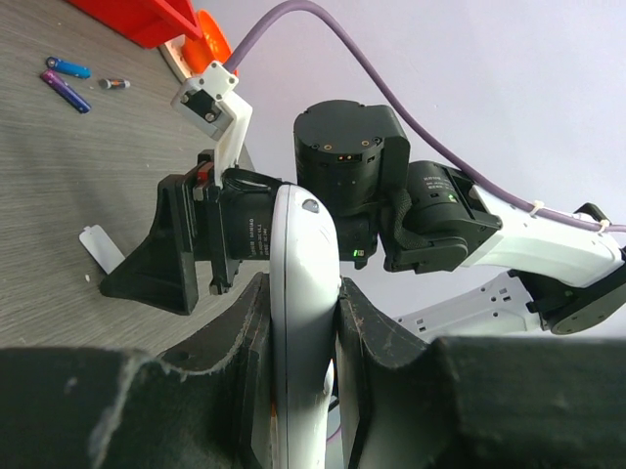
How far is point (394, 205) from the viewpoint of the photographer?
0.260 meters

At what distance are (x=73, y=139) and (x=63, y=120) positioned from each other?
1.7 centimetres

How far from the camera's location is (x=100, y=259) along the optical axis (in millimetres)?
307

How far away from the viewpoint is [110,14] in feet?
1.377

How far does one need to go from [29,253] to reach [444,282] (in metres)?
0.713

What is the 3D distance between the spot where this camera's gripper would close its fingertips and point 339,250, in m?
0.131

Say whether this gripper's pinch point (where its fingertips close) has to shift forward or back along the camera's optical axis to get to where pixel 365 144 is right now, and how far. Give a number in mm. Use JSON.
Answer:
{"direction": "forward", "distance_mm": 69}

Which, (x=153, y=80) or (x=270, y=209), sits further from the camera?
(x=153, y=80)

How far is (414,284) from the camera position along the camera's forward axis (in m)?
0.802

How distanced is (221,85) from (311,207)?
6.86 inches

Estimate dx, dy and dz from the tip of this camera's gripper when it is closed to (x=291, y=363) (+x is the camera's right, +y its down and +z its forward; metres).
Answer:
(-0.003, 0.017, -0.043)

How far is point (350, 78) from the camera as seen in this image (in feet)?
2.489

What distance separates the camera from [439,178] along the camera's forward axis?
0.964 ft

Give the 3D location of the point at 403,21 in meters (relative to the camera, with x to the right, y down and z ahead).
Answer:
(0.171, -0.411, 0.729)

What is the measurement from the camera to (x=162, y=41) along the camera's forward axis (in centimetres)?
49.7

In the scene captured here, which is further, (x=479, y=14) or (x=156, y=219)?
(x=479, y=14)

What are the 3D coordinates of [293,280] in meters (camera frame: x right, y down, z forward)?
(-0.005, 0.012, 0.102)

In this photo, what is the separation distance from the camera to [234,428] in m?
0.065

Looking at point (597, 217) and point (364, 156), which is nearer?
point (364, 156)

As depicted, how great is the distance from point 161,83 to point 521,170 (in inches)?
25.60

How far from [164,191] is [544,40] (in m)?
0.755

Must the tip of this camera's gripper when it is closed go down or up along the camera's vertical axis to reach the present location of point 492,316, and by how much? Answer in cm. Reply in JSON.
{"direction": "down", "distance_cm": 7.3}

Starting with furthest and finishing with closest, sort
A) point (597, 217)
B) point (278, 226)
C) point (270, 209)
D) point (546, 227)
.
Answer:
point (597, 217), point (546, 227), point (270, 209), point (278, 226)

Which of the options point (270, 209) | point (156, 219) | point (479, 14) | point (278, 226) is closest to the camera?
point (278, 226)

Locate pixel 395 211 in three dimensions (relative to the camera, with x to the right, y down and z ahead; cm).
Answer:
(5.5, -1.7, 26.0)

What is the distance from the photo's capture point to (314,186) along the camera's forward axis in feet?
0.777

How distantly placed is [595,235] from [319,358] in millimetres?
365
